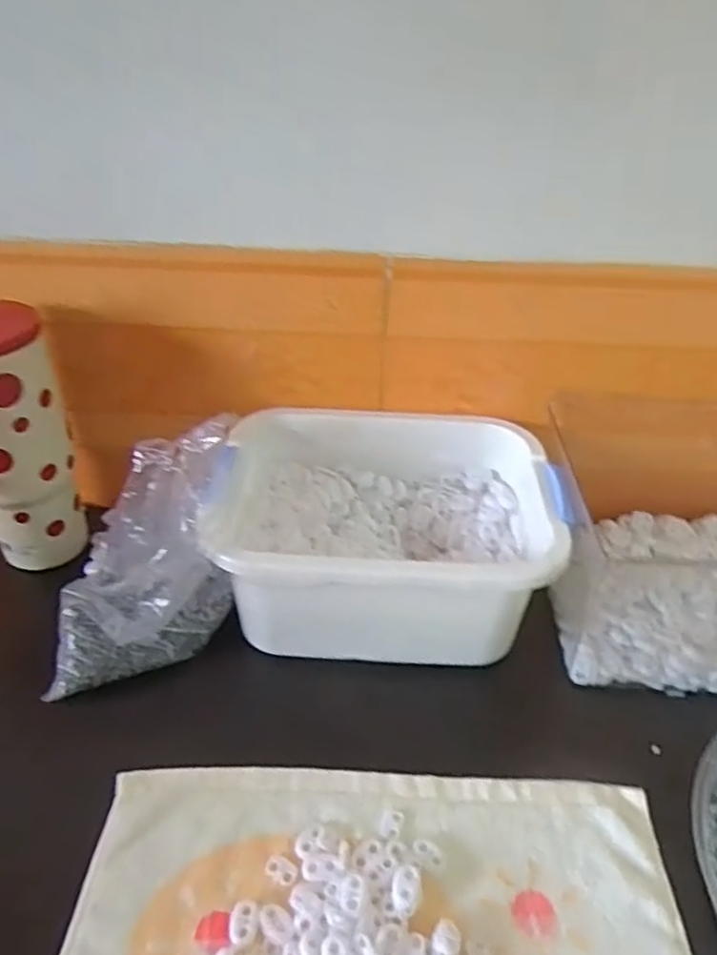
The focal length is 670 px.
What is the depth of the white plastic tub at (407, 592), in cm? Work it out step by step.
Edge pixels: (198, 536), (571, 536)
True size ≈ 29.6 cm
Apparent size = 571 − 198 = 373 px
Depth = focal length × true size ÷ apparent size = 670 × 29.6 ÷ 373 = 53.2 cm
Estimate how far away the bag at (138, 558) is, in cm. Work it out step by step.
Edge pixels: (231, 416), (43, 700)
True size ≈ 24.7 cm
Apparent size = √((231 − 43)² + (700 − 416)²) = 341 px
Depth = focal length × true size ÷ apparent size = 670 × 24.7 ÷ 341 = 48.5 cm
